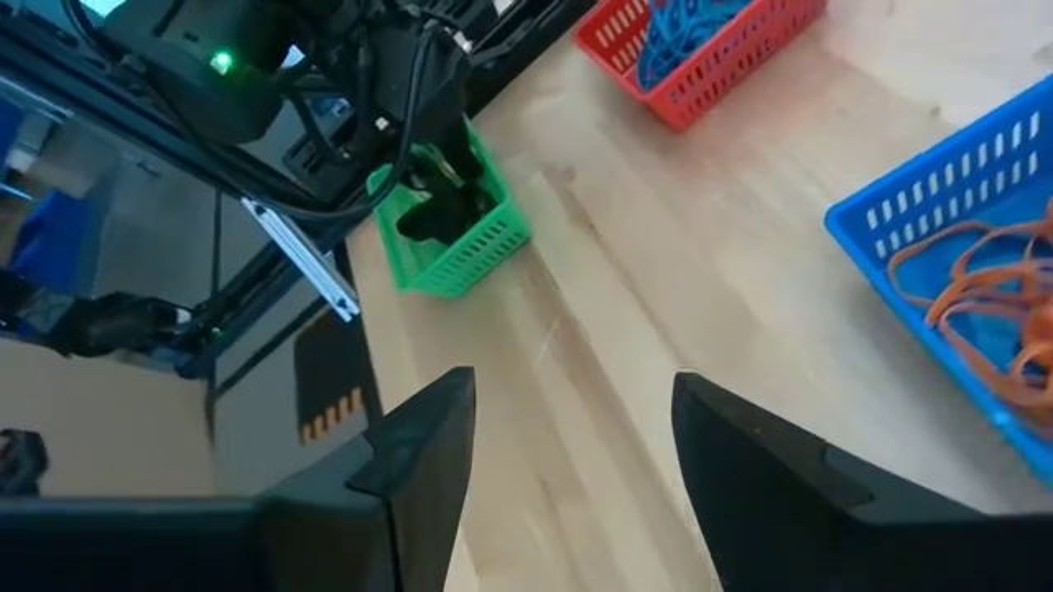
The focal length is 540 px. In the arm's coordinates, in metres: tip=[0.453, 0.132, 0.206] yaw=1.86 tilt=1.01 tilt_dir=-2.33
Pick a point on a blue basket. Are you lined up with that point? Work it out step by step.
Blue basket: pixel (981, 178)
Where the gripper would land, going straight down: (817, 493)
Error right in the picture ≈ 0.103 m
Error up in the picture ≈ 0.129 m
Picture right, in the arm's axes = (cos(yaw), sin(yaw)) = (cos(1.86), sin(1.86)) = (-0.285, 0.958)
Picture up, in the arm's axes = (-sin(yaw), cos(yaw)) = (-0.958, -0.285)
Move = error right × picture right + error up × picture up = 0.103 × (-0.285, 0.958) + 0.129 × (-0.958, -0.285) = (-0.153, 0.062) m
New position = tip + move = (0.453, 0.132) + (-0.153, 0.062) = (0.300, 0.194) m
Distance to move = √((-0.153)² + 0.062²) = 0.165 m
Lined up (within 0.02 m)? 0.165 ≥ 0.02, so no
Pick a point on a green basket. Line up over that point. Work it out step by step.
Green basket: pixel (436, 270)
Where the gripper would land, going straight down: (817, 493)
Error right in the picture ≈ -0.216 m
Error up in the picture ≈ 0.172 m
Picture right, in the arm's axes = (cos(yaw), sin(yaw)) = (cos(1.86), sin(1.86)) = (-0.285, 0.958)
Picture up, in the arm's axes = (-sin(yaw), cos(yaw)) = (-0.958, -0.285)
Move = error right × picture right + error up × picture up = -0.216 × (-0.285, 0.958) + 0.172 × (-0.958, -0.285) = (-0.103, -0.256) m
New position = tip + move = (0.453, 0.132) + (-0.103, -0.256) = (0.350, -0.124) m
Distance to move = √((-0.103)² + (-0.256)²) = 0.276 m
Lined up to begin with (within 0.02 m)? 0.276 ≥ 0.02, so no
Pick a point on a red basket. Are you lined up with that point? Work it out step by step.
Red basket: pixel (696, 96)
Where the gripper would land, going straight down: (817, 493)
Error right in the picture ≈ -0.013 m
Error up in the picture ≈ 0.254 m
Picture right, in the arm's axes = (cos(yaw), sin(yaw)) = (cos(1.86), sin(1.86)) = (-0.285, 0.958)
Picture up, in the arm's axes = (-sin(yaw), cos(yaw)) = (-0.958, -0.285)
Move = error right × picture right + error up × picture up = -0.013 × (-0.285, 0.958) + 0.254 × (-0.958, -0.285) = (-0.240, -0.085) m
New position = tip + move = (0.453, 0.132) + (-0.240, -0.085) = (0.213, 0.047) m
Distance to move = √((-0.240)² + (-0.085)²) = 0.255 m
Lined up (within 0.02 m)? 0.255 ≥ 0.02, so no
